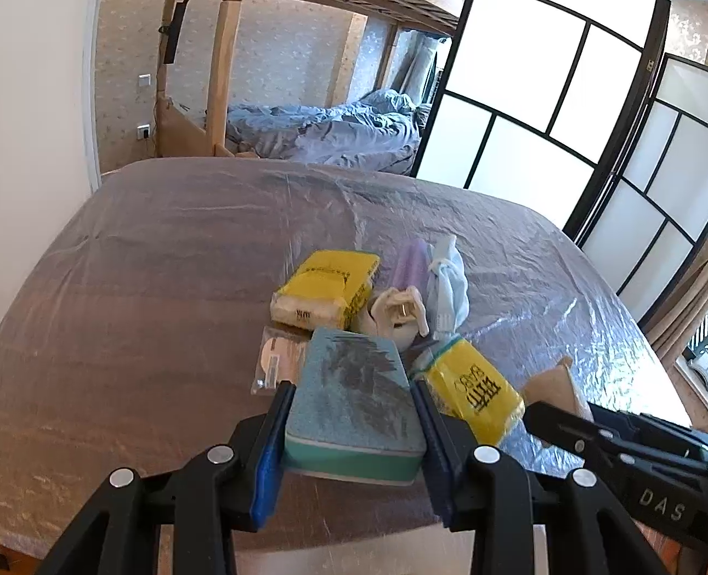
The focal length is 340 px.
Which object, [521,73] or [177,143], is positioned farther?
[177,143]

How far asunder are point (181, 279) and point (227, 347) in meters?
0.078

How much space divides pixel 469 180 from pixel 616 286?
0.983 meters

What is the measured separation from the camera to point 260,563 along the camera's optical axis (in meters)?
0.114

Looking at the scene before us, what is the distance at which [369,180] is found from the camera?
0.441 m

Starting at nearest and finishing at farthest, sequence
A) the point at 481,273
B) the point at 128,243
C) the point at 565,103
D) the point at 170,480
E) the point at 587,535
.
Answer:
1. the point at 587,535
2. the point at 170,480
3. the point at 128,243
4. the point at 481,273
5. the point at 565,103

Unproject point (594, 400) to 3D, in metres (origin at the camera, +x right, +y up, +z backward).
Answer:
(0.220, -0.098, -0.235)

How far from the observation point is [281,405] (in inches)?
4.09

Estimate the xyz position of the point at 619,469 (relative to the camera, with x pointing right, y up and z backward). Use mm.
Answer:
(111, -73, -91)

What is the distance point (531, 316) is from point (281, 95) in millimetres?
2821

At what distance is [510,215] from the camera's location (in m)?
0.482

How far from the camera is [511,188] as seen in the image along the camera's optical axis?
119.6 cm

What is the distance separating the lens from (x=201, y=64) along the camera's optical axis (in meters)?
1.826

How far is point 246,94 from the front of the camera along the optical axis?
2.274m

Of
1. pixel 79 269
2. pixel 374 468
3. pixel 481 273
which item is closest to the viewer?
pixel 374 468

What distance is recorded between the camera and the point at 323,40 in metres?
2.288

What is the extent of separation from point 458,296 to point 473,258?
142 millimetres

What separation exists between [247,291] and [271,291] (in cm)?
1.8

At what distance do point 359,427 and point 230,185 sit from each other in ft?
1.130

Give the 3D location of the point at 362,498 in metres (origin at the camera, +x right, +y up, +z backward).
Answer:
(0.005, -0.110, -0.151)

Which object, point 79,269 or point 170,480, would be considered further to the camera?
point 79,269

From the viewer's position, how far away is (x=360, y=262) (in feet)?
0.802

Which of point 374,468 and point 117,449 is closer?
point 374,468
